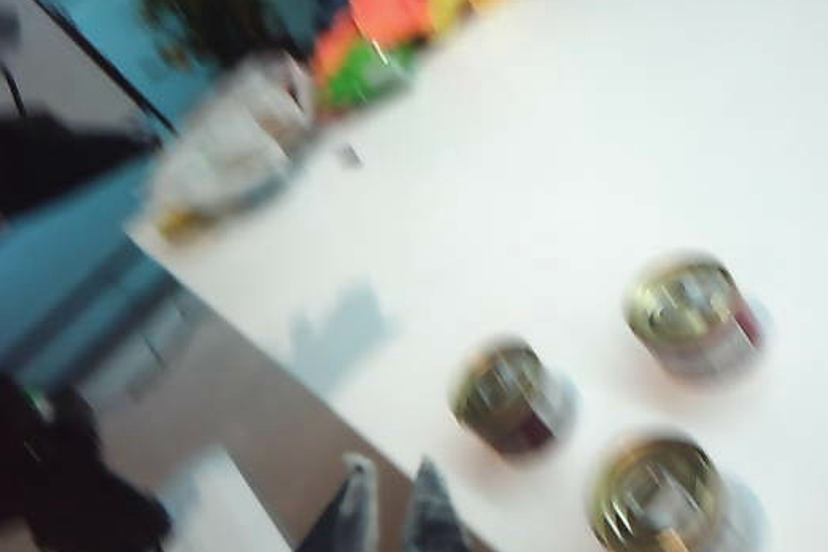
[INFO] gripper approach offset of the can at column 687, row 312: 20.3 cm
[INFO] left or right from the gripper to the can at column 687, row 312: right
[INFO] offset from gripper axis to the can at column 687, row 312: right: 11.0 cm, down: 14.7 cm
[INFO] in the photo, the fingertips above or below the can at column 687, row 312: below
